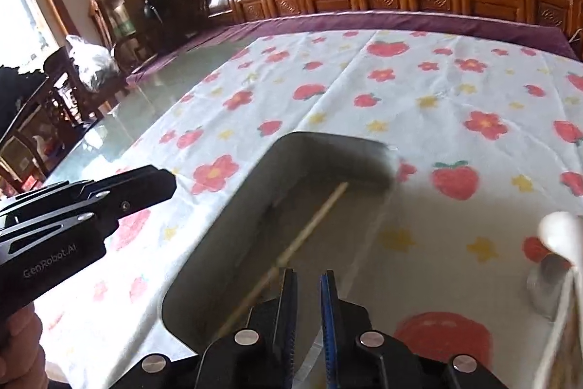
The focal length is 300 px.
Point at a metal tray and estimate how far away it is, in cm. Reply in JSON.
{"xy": [303, 166], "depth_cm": 30.7}
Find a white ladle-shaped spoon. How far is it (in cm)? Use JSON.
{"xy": [562, 232], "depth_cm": 18.0}
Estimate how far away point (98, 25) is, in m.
1.330
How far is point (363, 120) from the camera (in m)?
0.357
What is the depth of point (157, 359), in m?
0.065
